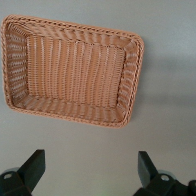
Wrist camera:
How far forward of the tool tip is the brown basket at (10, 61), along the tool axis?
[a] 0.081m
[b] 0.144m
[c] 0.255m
[c]

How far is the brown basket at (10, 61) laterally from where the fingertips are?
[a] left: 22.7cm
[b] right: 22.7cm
[a]

